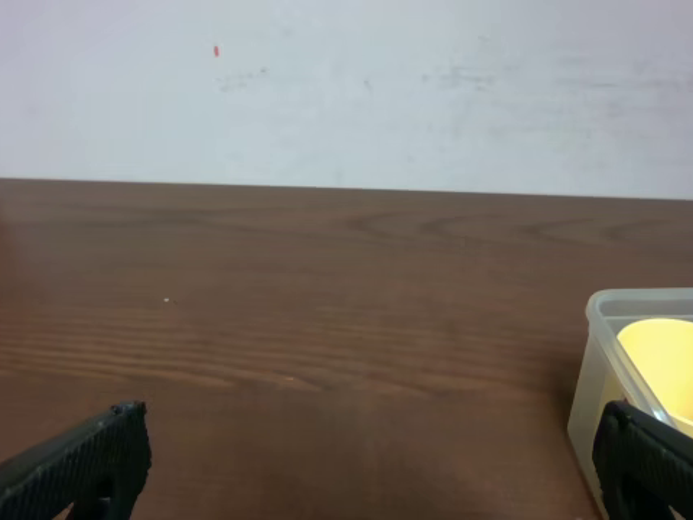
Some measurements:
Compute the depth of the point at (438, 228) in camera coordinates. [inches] Around 20.6 in.
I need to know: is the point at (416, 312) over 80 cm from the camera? nope
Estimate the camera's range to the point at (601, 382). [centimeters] Roughly 23.1 cm from the viewpoint.
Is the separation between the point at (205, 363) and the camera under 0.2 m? nope
